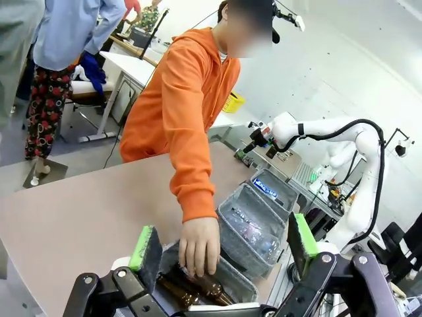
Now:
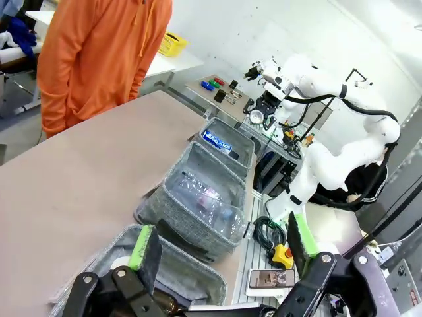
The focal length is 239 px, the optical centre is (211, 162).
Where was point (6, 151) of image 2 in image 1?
[67, 171]
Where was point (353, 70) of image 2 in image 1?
[396, 129]
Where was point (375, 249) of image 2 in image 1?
[403, 301]
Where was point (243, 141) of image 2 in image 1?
[288, 191]
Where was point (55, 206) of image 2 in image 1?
[126, 212]
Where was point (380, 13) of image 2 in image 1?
out of view
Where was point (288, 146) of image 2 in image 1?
[332, 203]
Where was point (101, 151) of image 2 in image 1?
[167, 181]
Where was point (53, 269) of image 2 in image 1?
[117, 256]
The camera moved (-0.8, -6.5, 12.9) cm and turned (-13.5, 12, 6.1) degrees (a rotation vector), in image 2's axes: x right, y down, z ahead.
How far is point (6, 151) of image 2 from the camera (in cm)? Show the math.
Same point in image 1: (67, 171)
Lens distortion: too large to triangulate
Estimated depth ≈ 127.5 cm
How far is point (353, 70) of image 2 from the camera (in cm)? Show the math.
Same point in image 1: (396, 129)
Lens distortion: too large to triangulate
Estimated depth ≈ 183.2 cm
